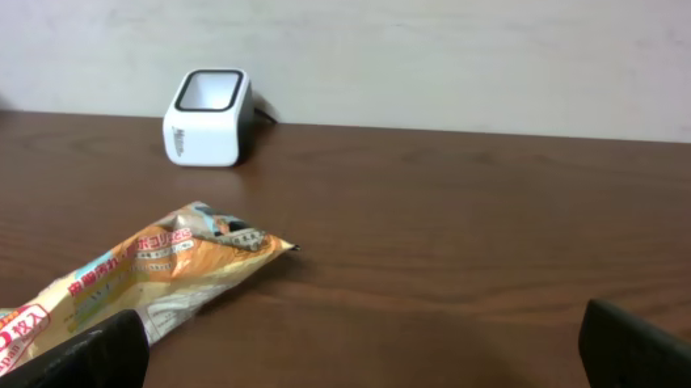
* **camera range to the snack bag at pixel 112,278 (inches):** 10.9
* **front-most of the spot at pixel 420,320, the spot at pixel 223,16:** spot at pixel 420,320
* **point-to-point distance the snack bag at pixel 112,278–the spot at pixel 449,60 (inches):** 17.8
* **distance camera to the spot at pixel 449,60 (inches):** 21.4
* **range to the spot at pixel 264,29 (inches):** 22.0
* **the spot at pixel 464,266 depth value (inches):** 13.9
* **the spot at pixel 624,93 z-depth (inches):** 21.0
